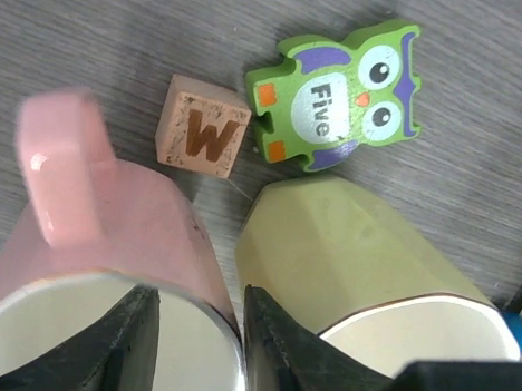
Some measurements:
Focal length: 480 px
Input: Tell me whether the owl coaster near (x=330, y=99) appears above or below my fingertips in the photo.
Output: above
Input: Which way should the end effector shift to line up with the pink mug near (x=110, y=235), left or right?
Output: left
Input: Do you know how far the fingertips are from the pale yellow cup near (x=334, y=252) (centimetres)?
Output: 4.6 centimetres
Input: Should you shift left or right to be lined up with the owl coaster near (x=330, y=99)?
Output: right
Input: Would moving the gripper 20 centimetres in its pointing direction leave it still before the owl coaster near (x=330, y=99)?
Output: no
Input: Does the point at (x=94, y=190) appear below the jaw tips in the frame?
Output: no
